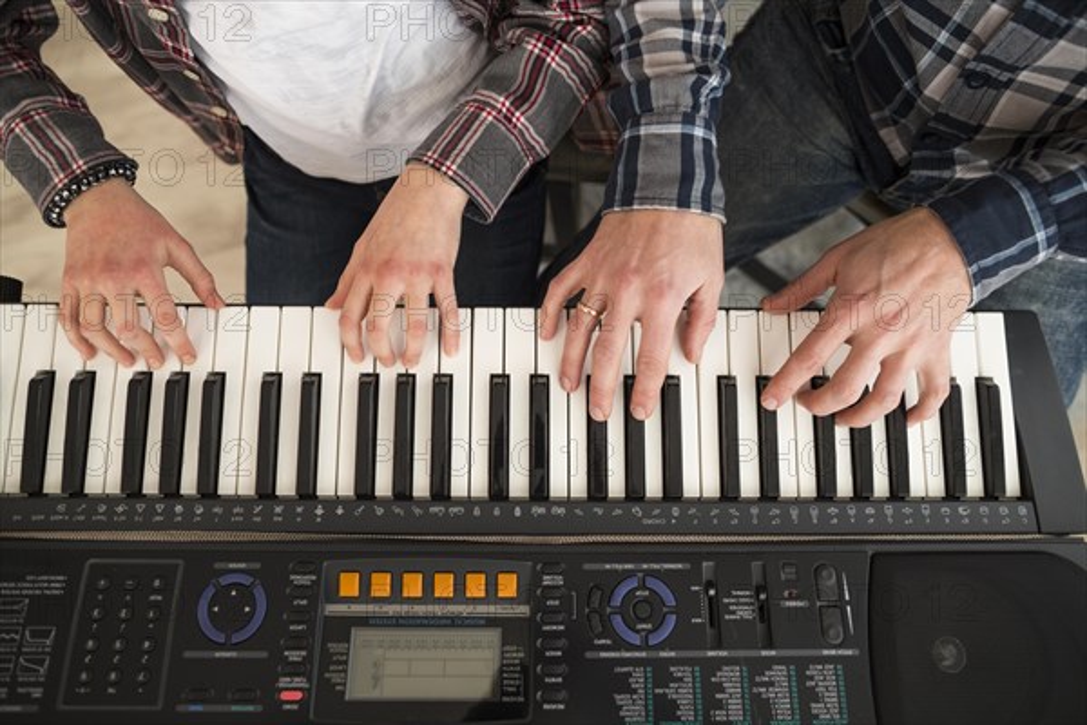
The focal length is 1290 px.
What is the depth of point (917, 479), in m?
0.882
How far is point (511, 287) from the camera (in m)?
1.147
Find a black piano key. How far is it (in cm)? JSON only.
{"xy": [308, 437], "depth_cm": 86.7}
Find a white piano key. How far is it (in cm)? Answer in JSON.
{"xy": [252, 390], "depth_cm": 88.1}
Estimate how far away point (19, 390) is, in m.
0.881
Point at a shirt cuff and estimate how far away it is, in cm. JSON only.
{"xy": [999, 227], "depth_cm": 92.2}
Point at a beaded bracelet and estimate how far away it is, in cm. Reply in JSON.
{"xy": [86, 183], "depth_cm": 93.8}
